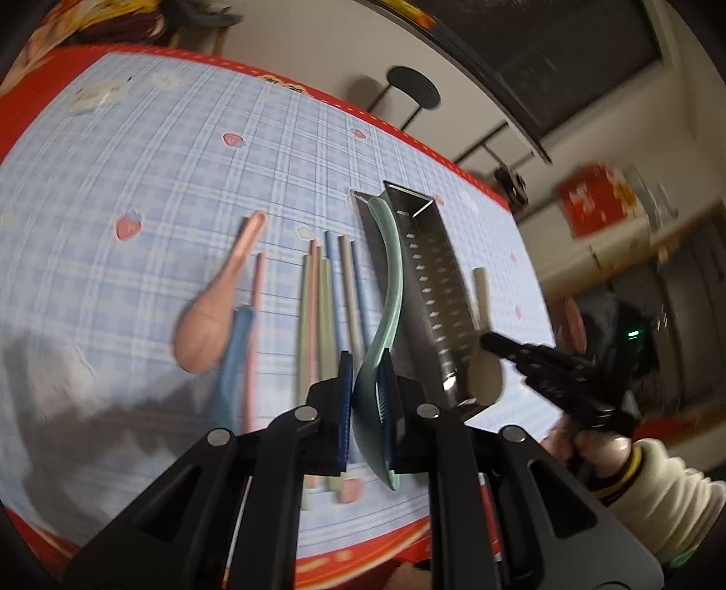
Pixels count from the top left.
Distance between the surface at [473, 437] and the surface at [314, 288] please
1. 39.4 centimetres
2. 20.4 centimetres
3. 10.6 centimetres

2

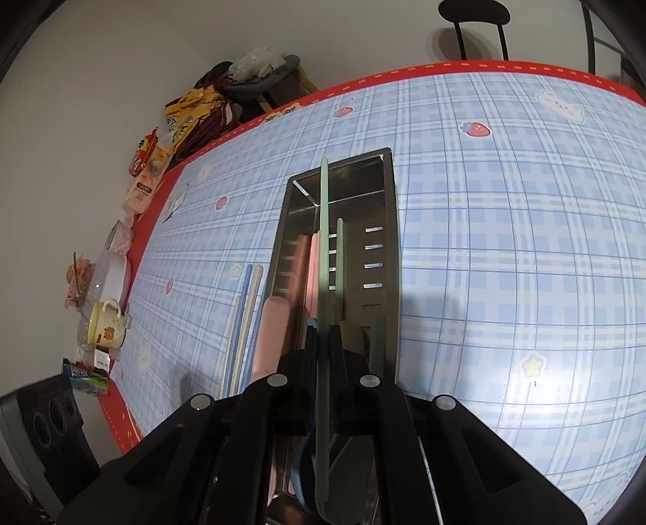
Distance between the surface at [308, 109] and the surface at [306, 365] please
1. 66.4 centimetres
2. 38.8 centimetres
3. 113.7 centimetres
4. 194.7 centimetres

2

